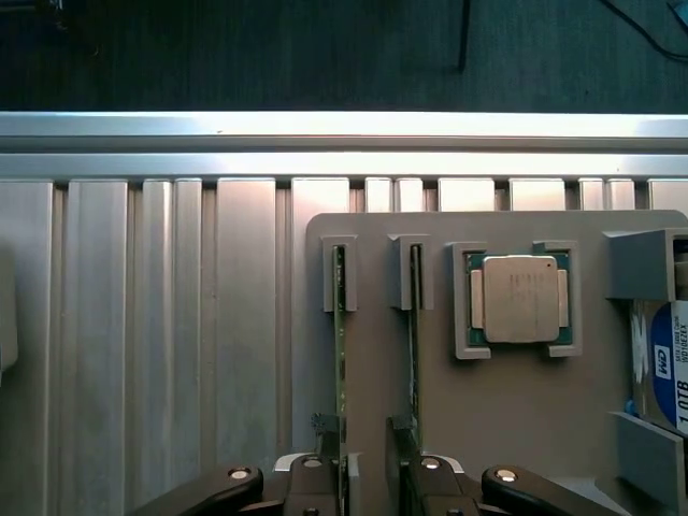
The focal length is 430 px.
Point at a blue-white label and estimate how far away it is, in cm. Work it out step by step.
Pixel: (670, 323)
Endpoints: (668, 303), (668, 418)
Apparent size = 418 - 303 = 115 px
True size ≈ 5.4 cm
Distance = focal length × true size / apparent size = 430 × 5.4 / 115 = 20.2 cm
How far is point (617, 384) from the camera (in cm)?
22.3
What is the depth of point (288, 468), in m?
0.098
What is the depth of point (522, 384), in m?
0.220
